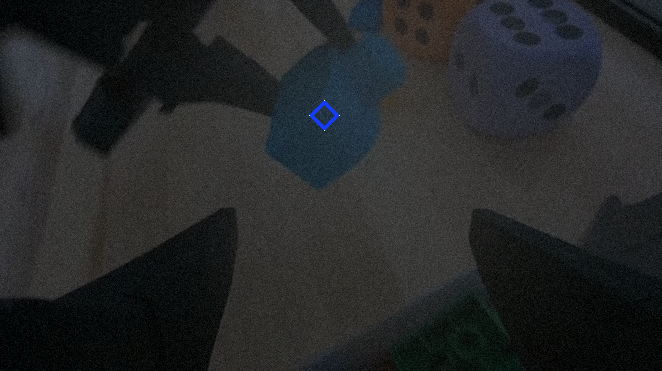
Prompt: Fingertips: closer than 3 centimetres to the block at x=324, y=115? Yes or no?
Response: No.

